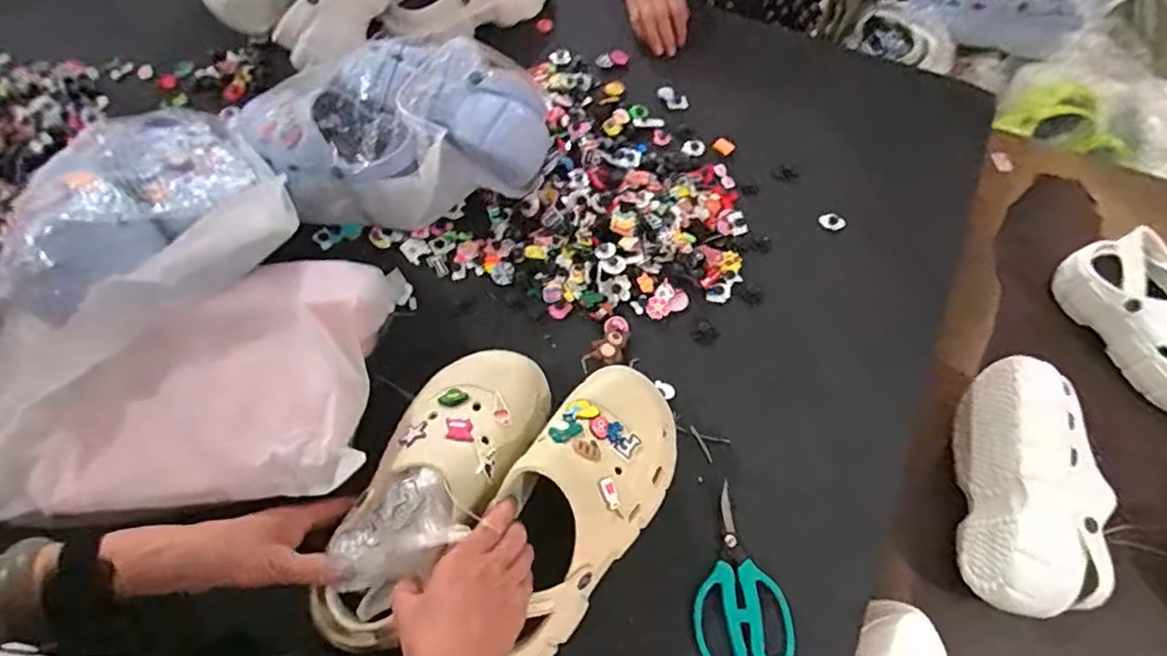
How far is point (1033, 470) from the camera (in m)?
0.566
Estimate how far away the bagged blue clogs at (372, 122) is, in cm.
68.1
